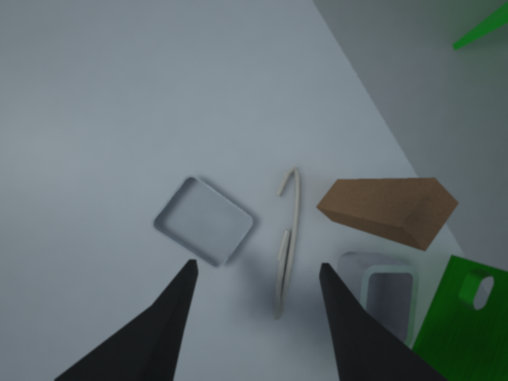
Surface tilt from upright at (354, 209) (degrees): 0
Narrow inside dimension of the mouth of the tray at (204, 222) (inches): 2.0
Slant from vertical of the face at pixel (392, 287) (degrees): 0
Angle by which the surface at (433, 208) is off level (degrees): 0
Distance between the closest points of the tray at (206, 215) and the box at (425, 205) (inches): 2.5
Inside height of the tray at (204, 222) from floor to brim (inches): 0.4
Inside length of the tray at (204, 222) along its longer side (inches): 2.5
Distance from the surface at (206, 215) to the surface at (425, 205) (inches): 5.9
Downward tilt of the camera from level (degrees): 78
